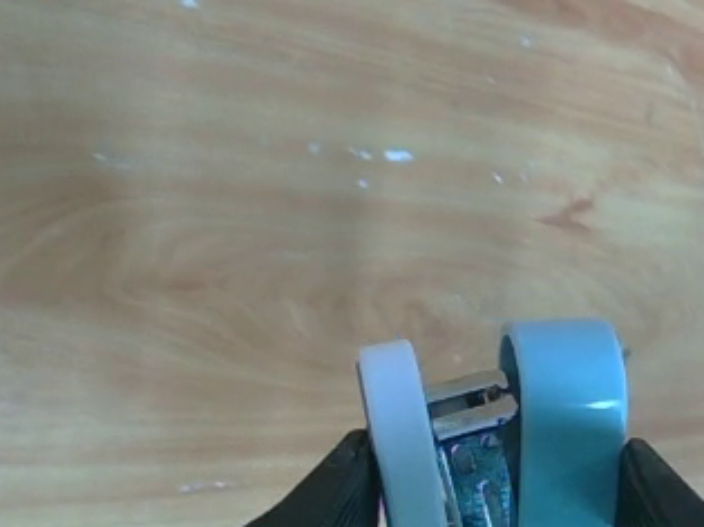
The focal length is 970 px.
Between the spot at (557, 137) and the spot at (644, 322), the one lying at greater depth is the spot at (644, 322).
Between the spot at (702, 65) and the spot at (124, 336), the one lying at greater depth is the spot at (702, 65).
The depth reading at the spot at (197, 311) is 24.5 cm.
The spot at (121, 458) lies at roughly 24.3 cm from the camera.
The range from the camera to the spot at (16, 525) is 23.2 cm.
